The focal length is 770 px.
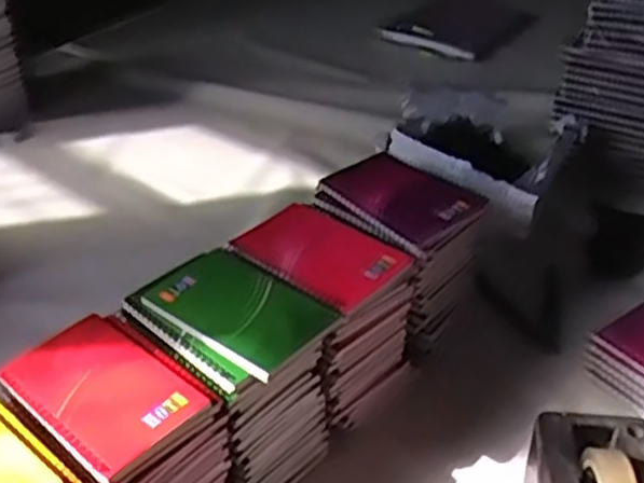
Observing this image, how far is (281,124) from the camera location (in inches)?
41.06

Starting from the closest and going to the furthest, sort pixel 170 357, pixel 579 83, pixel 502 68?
pixel 170 357
pixel 579 83
pixel 502 68

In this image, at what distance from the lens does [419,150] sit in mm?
764

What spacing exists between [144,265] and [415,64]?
2.019 ft

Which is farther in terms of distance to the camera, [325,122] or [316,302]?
[325,122]

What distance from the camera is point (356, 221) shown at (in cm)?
66.4

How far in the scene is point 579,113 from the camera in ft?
2.892

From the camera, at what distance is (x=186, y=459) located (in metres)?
0.498

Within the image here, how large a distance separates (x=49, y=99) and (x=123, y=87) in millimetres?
109

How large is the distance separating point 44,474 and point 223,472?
0.132m

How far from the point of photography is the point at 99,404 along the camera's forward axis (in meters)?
0.489

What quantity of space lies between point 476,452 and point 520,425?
46 millimetres

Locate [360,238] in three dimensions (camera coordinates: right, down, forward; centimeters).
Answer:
(3.1, -0.2, 62.2)

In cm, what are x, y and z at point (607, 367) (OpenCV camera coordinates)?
(24.1, 10.6, 65.5)

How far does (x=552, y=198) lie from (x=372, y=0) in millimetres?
970

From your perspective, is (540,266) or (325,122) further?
(325,122)

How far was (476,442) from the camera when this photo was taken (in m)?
0.660

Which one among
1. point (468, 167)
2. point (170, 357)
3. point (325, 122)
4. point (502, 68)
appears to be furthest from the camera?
point (502, 68)

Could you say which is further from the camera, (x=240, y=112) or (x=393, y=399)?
(x=240, y=112)

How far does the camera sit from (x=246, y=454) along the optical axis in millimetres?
549

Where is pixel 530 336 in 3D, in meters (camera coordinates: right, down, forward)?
(0.199, 0.091, 0.741)

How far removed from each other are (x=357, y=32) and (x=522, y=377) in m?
0.911

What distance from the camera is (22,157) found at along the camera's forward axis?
3.264 feet
